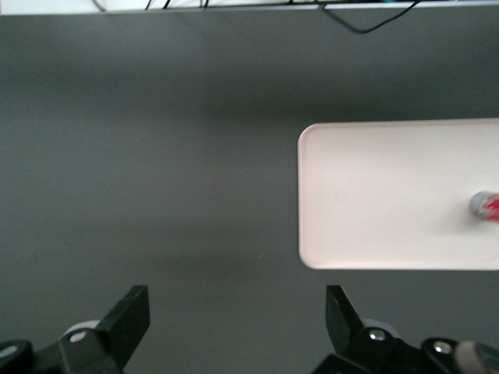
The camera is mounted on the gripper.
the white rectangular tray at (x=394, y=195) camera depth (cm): 54.5
